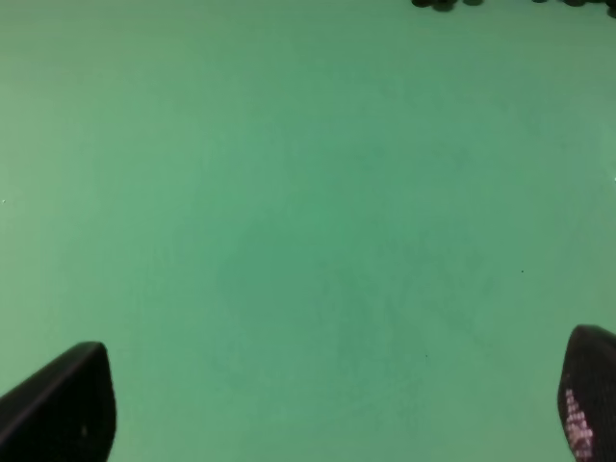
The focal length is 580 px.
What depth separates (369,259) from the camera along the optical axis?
15.57 inches

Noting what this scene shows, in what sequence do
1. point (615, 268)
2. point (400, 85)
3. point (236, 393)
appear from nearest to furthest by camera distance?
point (236, 393) → point (615, 268) → point (400, 85)

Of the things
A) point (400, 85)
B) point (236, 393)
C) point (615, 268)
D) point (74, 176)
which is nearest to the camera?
point (236, 393)

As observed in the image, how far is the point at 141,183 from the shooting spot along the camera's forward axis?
17.25 inches

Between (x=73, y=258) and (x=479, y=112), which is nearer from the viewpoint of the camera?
(x=73, y=258)

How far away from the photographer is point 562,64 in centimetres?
48.8

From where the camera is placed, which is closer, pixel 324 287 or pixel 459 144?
pixel 324 287

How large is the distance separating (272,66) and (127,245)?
0.656 ft

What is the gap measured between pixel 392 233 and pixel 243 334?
123 mm

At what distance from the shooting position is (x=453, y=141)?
448 mm

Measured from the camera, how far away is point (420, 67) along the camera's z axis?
49.3cm

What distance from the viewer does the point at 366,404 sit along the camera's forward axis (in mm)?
343

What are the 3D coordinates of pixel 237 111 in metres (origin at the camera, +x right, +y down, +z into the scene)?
(-0.057, -0.095, 0.475)

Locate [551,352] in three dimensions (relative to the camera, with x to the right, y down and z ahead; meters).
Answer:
(0.147, 0.075, 0.356)

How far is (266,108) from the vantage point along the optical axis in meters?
0.475

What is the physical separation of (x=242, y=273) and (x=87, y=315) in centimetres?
10.3

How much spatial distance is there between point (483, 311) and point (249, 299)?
0.491 feet

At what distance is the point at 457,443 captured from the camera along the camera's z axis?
1.083 ft

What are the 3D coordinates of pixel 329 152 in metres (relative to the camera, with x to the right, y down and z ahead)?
(0.017, -0.058, 0.447)

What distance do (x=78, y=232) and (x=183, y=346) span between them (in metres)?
0.121

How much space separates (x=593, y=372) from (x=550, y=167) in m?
0.361

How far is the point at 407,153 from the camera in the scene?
1.457ft
